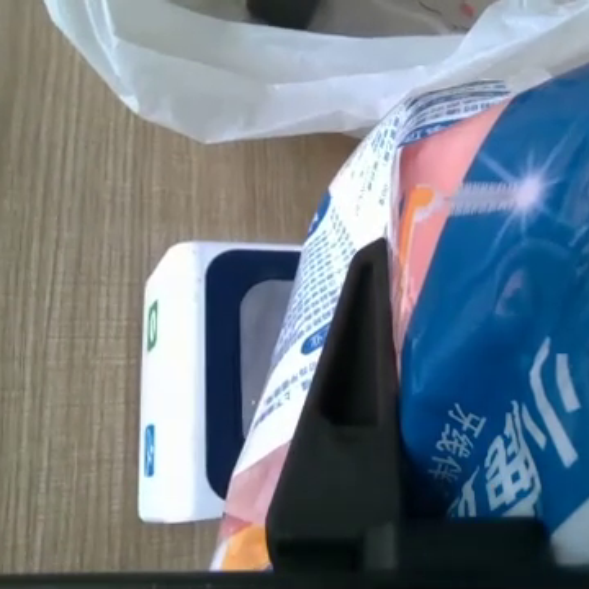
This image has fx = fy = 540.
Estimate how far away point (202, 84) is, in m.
0.21
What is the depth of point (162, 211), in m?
0.24
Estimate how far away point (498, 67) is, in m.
0.23
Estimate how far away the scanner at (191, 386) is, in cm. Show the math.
Real span ≈ 9.6 cm
Endpoints: (156, 523), (230, 242)
Span in pixels = √((230 - 156)² + (523 - 242)²) = 291 px
Depth = focal length × real span / span in pixels = 540 × 9.6 / 291 = 17.8 cm
